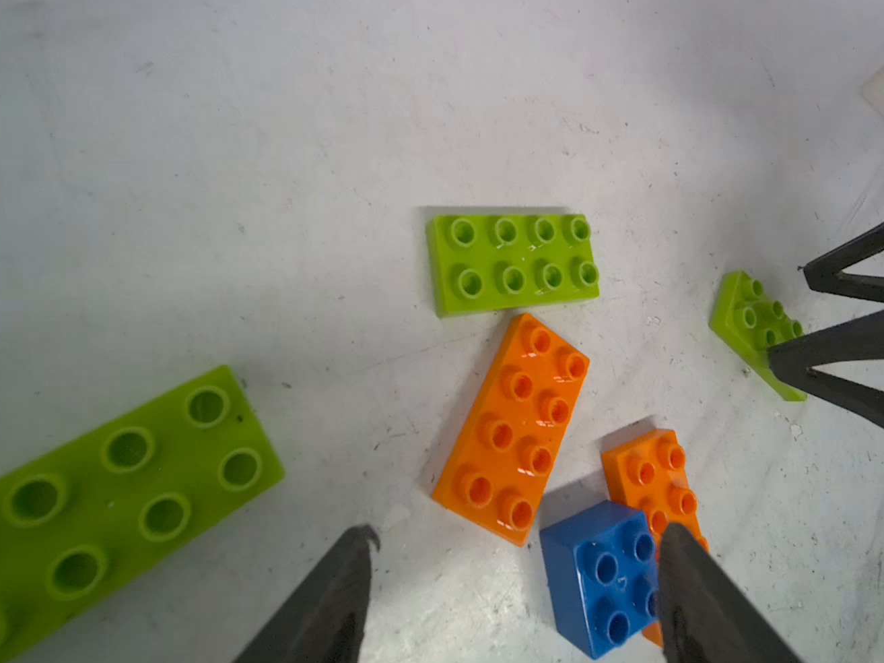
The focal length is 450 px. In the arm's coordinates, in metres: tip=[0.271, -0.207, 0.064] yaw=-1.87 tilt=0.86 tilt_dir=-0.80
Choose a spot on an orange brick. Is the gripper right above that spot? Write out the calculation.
Orange brick: pixel (499, 464)
Where the gripper would land: (412, 502)
Offset right in the picture ≈ 0.024 m
Offset up in the picture ≈ 0.010 m
Picture right, in the arm's axes = (cos(yaw), sin(yaw)) = (cos(-1.87), sin(-1.87)) = (-0.295, -0.956)
Picture up, in the arm's axes = (-sin(yaw), cos(yaw)) = (0.956, -0.295)
Move = offset right * picture right + offset up * picture up = 0.024 * (-0.295, -0.956) + 0.010 * (0.956, -0.295) = (0.002, -0.026) m
Goal = tip + move = (0.271, -0.207) + (0.002, -0.026) = (0.273, -0.233) m
Length of the move = sqrt(0.002^2 + (-0.026)^2) = 0.026 m
Lined up (within 0.02 m)? 0.026 >= 0.02, so no
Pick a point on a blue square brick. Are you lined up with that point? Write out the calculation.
Blue square brick: pixel (598, 548)
Where the gripper would land: (412, 502)
Offset right in the picture ≈ 0.053 m
Offset up in the picture ≈ -0.014 m
Picture right, in the arm's axes = (cos(yaw), sin(yaw)) = (cos(-1.87), sin(-1.87)) = (-0.295, -0.956)
Picture up, in the arm's axes = (-sin(yaw), cos(yaw)) = (0.956, -0.295)
Move = offset right * picture right + offset up * picture up = 0.053 * (-0.295, -0.956) + (-0.014) * (0.956, -0.295) = (-0.029, -0.047) m
Goal = tip + move = (0.271, -0.207) + (-0.029, -0.047) = (0.242, -0.254) m
Length of the move = sqrt((-0.029)^2 + (-0.047)^2) = 0.055 m
Lined up (within 0.02 m)? 0.055 >= 0.02, so no
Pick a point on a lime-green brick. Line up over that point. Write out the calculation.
Lime-green brick: pixel (11, 560)
Where the gripper would land: (412, 502)
Offset right in the picture ≈ -0.085 m
Offset up in the picture ≈ -0.001 m
Picture right, in the arm's axes = (cos(yaw), sin(yaw)) = (cos(-1.87), sin(-1.87)) = (-0.295, -0.956)
Picture up, in the arm's axes = (-sin(yaw), cos(yaw)) = (0.956, -0.295)
Move = offset right * picture right + offset up * picture up = -0.085 * (-0.295, -0.956) + (-0.001) * (0.956, -0.295) = (0.024, 0.082) m
Goal = tip + move = (0.271, -0.207) + (0.024, 0.082) = (0.295, -0.125) m
Length of the move = sqrt(0.024^2 + 0.082^2) = 0.085 m
Lined up already (within 0.02 m)? 0.085 >= 0.02, so no
